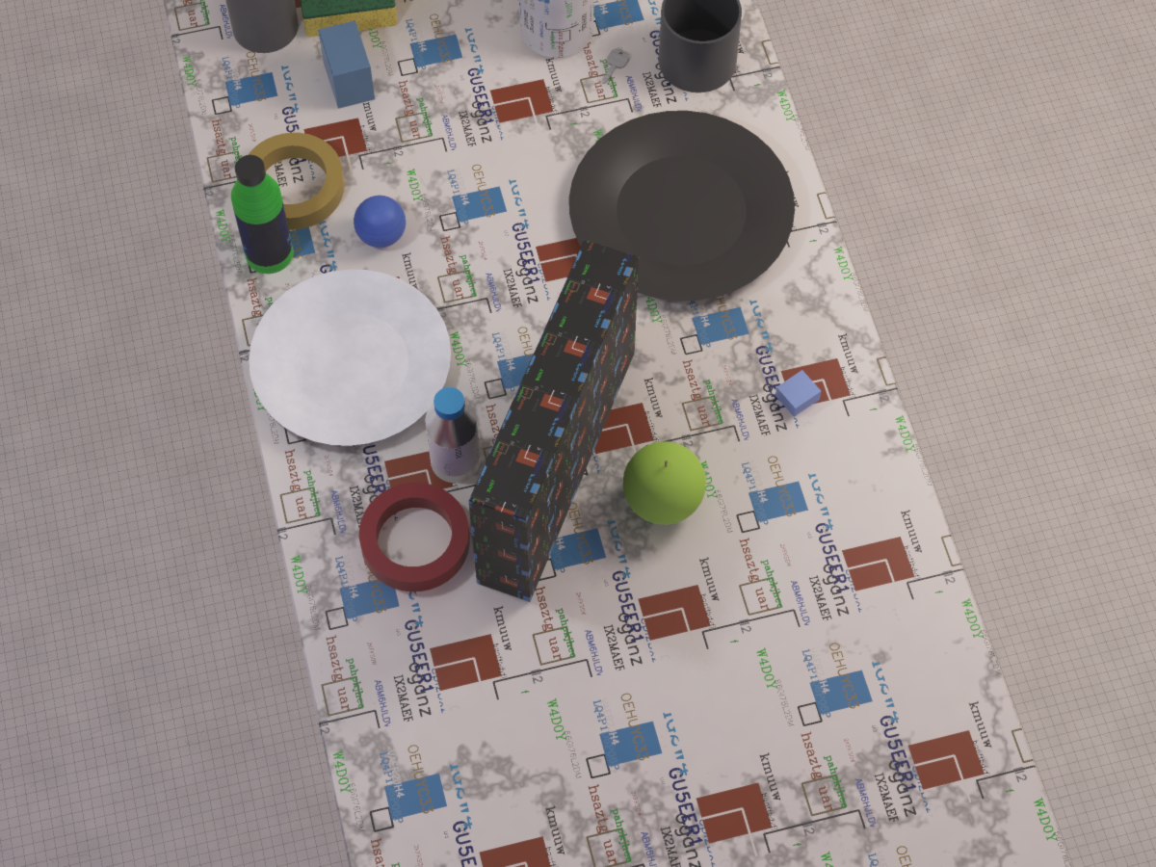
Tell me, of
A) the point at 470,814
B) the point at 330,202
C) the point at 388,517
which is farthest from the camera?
the point at 330,202

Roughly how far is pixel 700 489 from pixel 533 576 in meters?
0.188

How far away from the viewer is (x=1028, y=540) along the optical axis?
9.788 feet

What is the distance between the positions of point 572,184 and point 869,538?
1.676ft

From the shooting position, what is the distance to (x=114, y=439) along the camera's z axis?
3.051m

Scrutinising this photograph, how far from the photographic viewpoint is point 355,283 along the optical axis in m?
2.377

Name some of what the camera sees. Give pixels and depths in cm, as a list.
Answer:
- key (616, 62): 252.3 cm

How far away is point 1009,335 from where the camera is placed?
123.08 inches

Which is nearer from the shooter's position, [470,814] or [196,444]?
[470,814]

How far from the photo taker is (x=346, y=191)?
244.8 centimetres

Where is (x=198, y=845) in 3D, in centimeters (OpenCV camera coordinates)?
(-47.2, 51.3, 279.3)

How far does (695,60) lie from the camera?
2.455 m

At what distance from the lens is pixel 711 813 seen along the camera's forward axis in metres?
2.128

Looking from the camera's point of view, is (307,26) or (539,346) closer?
(539,346)

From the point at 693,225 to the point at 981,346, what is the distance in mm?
827

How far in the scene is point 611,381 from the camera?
7.440ft

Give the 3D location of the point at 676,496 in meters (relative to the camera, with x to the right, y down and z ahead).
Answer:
(0.097, 0.062, 2.207)

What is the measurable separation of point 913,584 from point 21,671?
1.254 m
